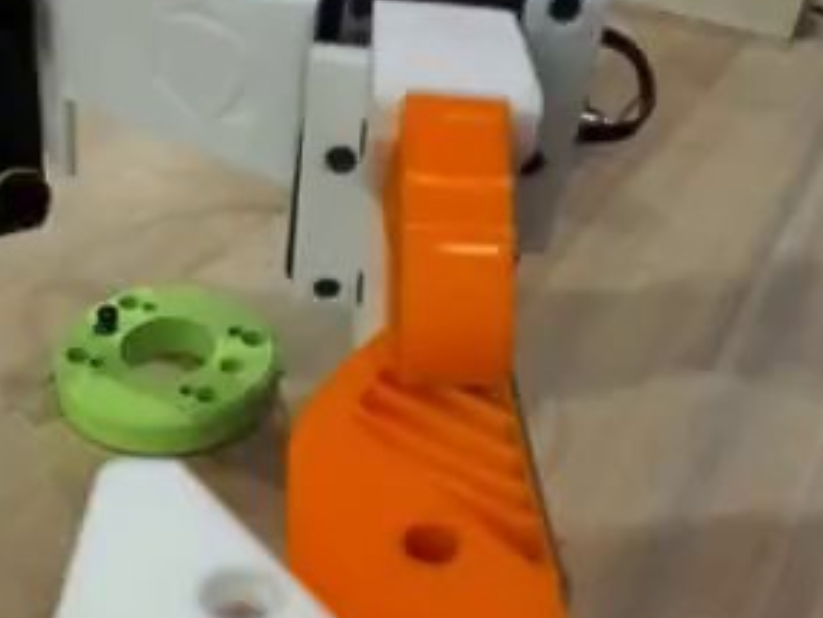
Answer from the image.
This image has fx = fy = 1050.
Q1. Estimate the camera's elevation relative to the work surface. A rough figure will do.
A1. 29 cm.

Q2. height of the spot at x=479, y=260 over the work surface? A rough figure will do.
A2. 19 cm.

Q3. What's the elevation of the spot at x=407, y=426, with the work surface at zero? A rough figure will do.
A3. 17 cm.

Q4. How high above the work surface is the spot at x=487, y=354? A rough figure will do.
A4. 18 cm.

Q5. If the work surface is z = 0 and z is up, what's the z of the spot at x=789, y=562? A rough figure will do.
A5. 0 cm.

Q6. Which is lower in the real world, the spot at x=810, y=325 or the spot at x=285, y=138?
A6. The spot at x=810, y=325.

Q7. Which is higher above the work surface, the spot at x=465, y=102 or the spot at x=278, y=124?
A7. The spot at x=465, y=102.

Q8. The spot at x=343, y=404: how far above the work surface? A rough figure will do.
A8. 17 cm.

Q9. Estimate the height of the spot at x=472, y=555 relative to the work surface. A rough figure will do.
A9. 17 cm.

